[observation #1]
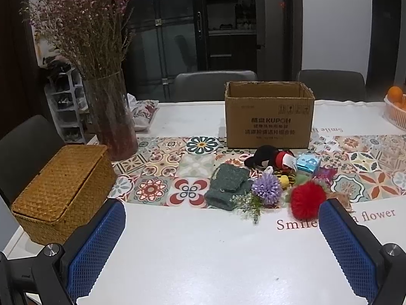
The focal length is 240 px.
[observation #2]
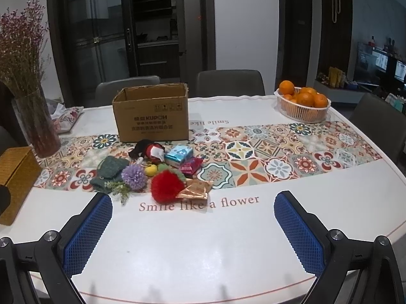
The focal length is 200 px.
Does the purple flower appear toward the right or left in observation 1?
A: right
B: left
A
